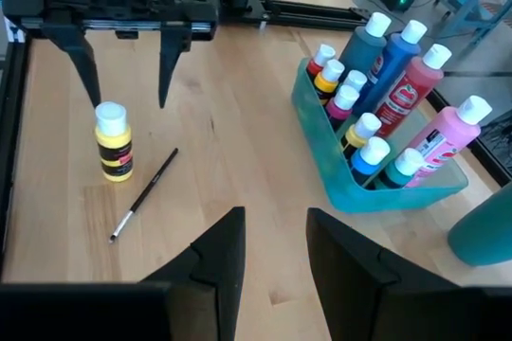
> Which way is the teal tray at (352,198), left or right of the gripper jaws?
From what I can see, right.
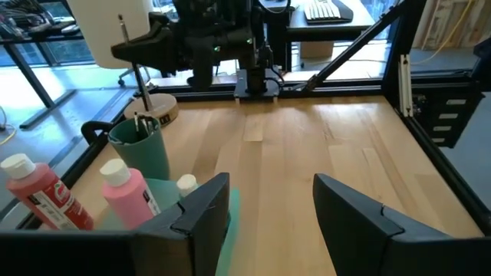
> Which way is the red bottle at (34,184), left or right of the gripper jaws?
From what I can see, left.
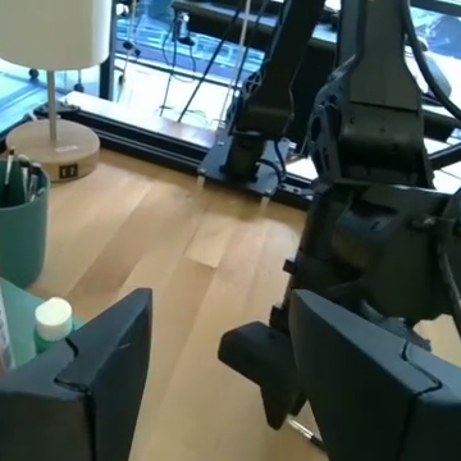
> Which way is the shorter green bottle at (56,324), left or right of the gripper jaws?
From what I can see, left.
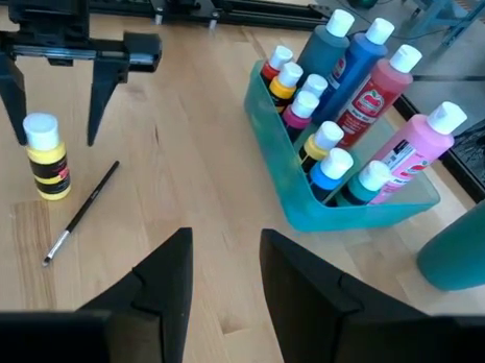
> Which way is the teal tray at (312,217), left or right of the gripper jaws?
From what I can see, right.
